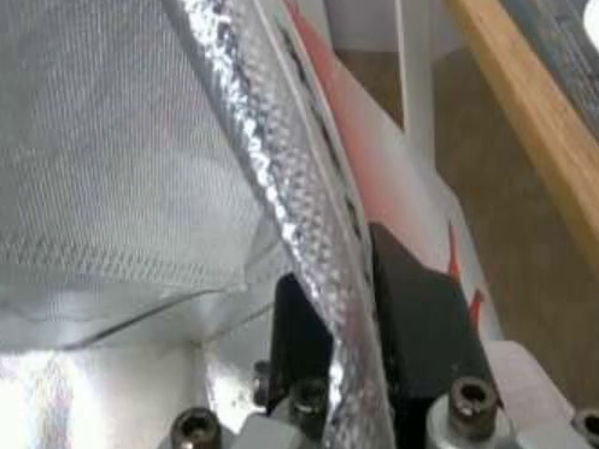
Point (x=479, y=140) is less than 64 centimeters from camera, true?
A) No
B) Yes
A
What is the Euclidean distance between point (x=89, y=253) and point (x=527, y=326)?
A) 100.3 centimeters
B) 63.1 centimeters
A
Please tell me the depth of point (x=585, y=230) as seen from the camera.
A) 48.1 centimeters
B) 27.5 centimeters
B
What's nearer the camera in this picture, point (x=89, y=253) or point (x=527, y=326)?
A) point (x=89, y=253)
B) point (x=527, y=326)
A
